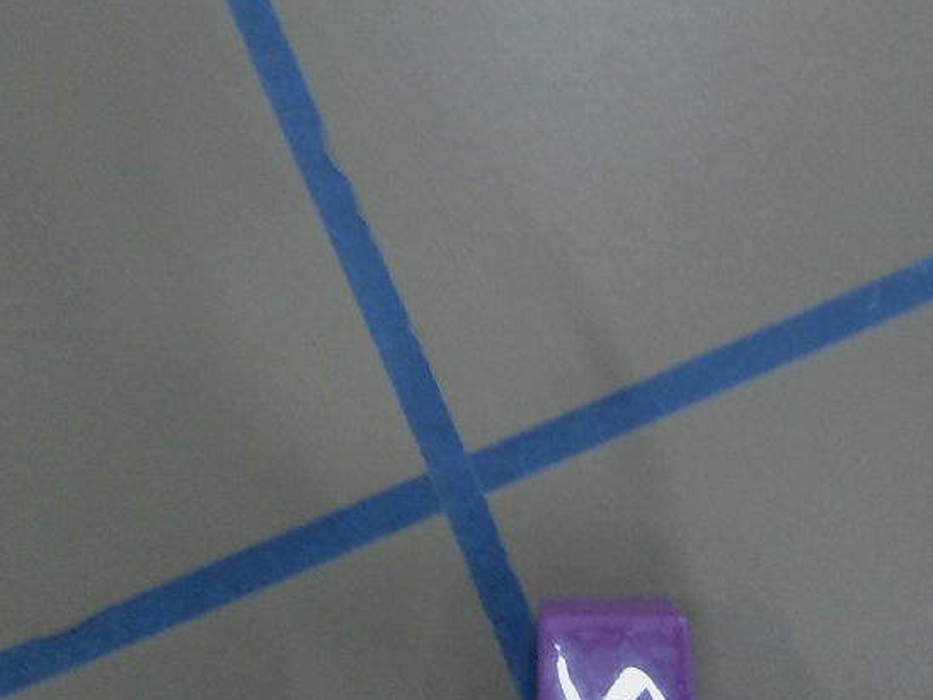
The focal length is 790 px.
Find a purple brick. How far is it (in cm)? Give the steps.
Position in the image: (615, 661)
Edge pixels: (538, 679), (692, 679)
Span in pixels = 692 − 538 = 154 px
Physical span ≈ 3.1 cm
Distance from the camera = focal length × physical span / span in pixels = 790 × 3.1 / 154 = 15.9 cm
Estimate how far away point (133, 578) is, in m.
0.184
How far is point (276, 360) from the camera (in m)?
0.190
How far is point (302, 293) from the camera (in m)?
0.191
